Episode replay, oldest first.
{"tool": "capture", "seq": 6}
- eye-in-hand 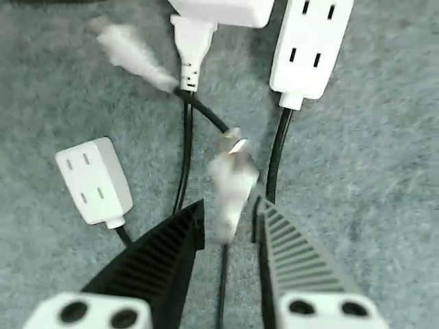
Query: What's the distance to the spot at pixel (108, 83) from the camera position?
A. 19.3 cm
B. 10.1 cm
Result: A.
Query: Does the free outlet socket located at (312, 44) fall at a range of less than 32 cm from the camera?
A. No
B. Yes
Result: B.
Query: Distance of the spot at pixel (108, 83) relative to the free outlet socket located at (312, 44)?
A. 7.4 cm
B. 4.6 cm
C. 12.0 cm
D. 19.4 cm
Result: C.
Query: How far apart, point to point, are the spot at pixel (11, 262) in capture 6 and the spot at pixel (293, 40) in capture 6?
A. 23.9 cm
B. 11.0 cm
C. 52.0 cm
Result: A.
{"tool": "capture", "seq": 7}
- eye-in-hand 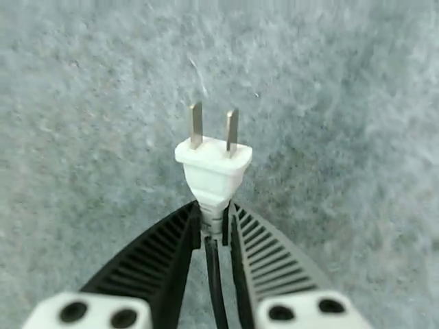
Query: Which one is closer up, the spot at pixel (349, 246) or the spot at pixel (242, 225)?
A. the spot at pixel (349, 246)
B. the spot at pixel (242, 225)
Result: B.
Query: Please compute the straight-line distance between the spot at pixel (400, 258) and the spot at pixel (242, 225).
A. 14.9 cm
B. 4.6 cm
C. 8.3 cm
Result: C.
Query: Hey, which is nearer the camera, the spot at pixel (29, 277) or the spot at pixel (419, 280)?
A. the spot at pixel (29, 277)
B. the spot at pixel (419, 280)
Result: B.
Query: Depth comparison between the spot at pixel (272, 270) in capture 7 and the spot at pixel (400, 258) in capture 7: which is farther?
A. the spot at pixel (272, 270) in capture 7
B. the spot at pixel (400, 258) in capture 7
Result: B.
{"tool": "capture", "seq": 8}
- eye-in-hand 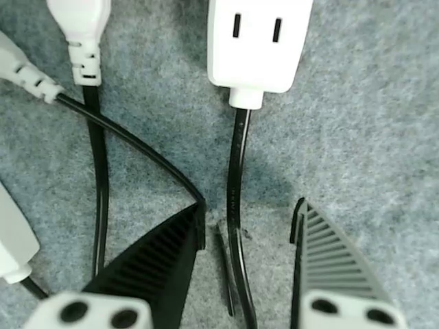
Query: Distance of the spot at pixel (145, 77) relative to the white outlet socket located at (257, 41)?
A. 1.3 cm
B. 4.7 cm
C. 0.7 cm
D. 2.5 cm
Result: B.
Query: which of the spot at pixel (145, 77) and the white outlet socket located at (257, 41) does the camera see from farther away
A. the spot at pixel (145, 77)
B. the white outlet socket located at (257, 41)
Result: A.
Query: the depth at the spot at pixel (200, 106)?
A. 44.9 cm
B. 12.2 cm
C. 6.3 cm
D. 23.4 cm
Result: B.
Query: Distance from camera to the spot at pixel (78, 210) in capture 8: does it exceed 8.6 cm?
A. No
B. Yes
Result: B.
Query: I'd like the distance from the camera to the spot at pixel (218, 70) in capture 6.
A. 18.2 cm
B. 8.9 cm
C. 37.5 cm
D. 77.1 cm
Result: A.
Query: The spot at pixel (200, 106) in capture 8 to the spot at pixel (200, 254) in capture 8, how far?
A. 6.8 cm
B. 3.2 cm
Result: A.
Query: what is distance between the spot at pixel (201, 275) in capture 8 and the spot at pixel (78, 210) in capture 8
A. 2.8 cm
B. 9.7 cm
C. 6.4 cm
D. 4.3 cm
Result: C.
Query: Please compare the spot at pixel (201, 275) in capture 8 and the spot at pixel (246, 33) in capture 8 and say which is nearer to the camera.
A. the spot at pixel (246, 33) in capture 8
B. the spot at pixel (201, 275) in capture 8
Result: A.
